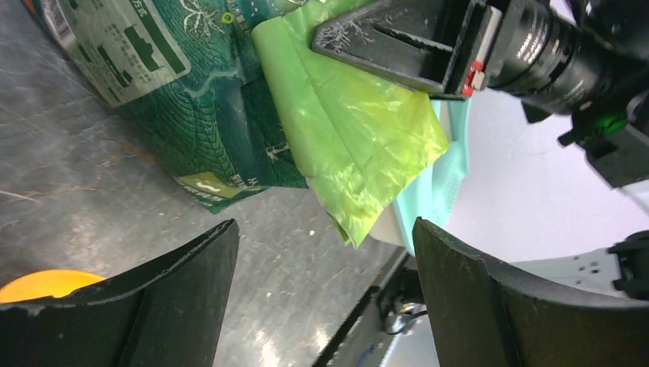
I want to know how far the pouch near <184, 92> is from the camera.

Roughly 19.1 cm from the viewpoint.

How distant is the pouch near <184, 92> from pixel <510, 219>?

I get 81.4 cm.

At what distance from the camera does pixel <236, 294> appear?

That's 31.9 cm.

